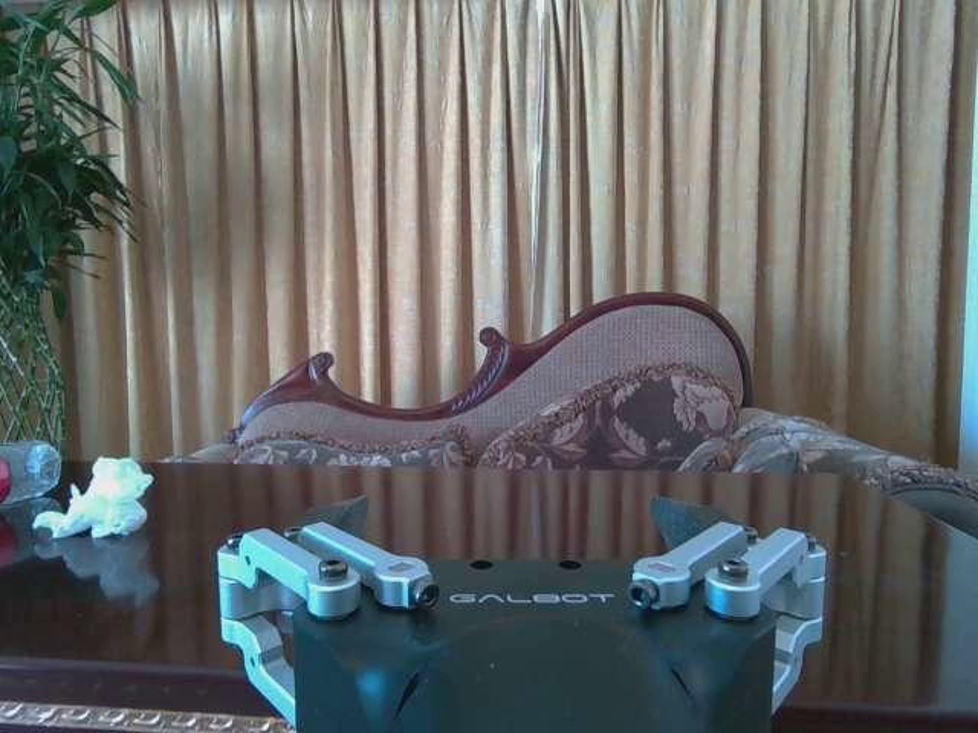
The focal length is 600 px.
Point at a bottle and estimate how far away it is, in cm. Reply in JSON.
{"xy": [32, 474], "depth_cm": 62.0}
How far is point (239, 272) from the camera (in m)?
2.54
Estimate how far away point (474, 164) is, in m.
2.41
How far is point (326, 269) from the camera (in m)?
2.50
